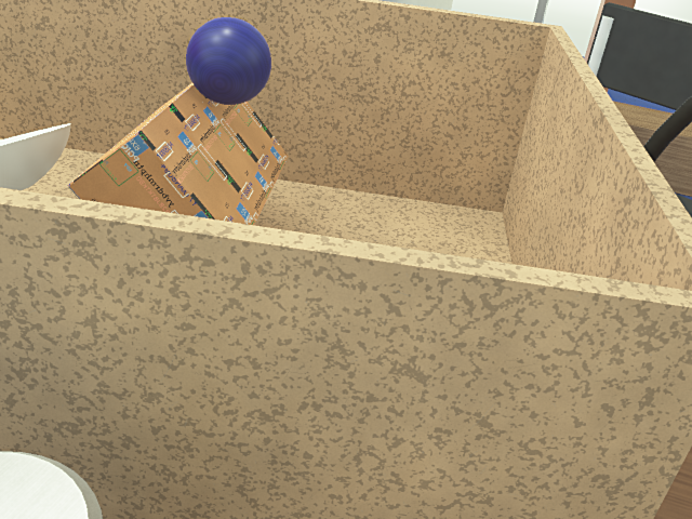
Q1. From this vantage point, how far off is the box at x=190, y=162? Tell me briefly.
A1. Roughly 42.1cm from the viewpoint.

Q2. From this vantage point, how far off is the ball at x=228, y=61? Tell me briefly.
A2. Roughly 44.9cm from the viewpoint.

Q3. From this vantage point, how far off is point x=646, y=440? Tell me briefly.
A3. Roughly 26.3cm from the viewpoint.

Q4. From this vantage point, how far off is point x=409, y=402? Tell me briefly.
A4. Roughly 26.5cm from the viewpoint.

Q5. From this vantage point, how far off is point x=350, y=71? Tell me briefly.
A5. Roughly 59.6cm from the viewpoint.

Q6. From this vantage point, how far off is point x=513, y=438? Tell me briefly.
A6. Roughly 26.9cm from the viewpoint.

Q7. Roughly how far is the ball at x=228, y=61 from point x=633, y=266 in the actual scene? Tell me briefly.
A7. 27.4cm

